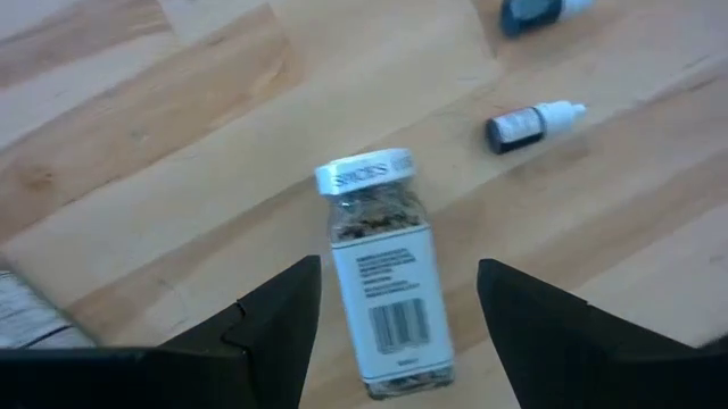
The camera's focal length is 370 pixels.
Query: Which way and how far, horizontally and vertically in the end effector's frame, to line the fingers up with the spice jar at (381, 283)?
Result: 0.2 inches left and 1.1 inches down.
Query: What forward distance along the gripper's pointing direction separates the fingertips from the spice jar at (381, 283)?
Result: 1.5 inches.
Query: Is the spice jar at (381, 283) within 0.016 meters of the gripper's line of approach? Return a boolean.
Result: False
